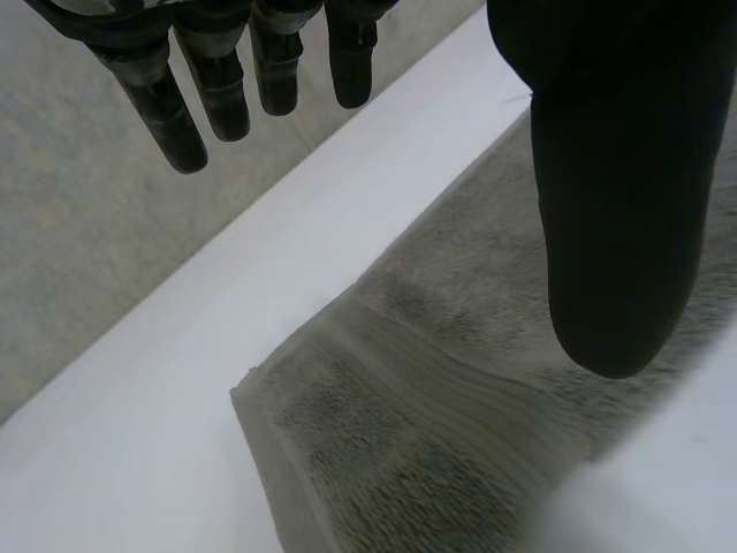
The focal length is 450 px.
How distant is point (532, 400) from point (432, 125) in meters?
0.36

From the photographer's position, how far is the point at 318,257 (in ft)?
1.29

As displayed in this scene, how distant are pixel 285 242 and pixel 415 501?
32.4 centimetres

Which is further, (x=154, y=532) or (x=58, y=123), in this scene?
(x=58, y=123)

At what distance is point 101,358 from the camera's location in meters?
0.51

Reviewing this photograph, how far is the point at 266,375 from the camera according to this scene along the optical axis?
1.009 feet

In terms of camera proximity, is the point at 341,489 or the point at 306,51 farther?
the point at 306,51

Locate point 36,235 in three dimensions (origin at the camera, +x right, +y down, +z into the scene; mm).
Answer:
(-381, -51, 512)

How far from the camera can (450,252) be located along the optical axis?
29.4 cm

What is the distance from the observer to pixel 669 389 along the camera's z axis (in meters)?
0.16

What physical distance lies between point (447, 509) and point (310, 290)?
0.22 metres

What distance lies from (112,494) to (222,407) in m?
0.10

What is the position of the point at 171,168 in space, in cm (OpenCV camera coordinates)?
(-25.0, -14.1, 56.6)

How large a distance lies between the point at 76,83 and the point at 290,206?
0.27 m

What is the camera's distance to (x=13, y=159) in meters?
0.48

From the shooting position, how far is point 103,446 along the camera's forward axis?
363mm

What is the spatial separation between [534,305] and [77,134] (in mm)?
530

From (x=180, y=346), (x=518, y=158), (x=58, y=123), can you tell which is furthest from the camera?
(x=58, y=123)

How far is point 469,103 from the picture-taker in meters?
0.46

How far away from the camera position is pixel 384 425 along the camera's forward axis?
8.66 inches

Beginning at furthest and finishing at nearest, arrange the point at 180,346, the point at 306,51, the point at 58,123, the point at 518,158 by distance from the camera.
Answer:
the point at 306,51
the point at 58,123
the point at 180,346
the point at 518,158

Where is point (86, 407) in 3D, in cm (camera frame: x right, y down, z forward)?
(-27.6, 12.4, 43.7)

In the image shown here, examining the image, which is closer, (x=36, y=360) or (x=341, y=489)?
(x=341, y=489)
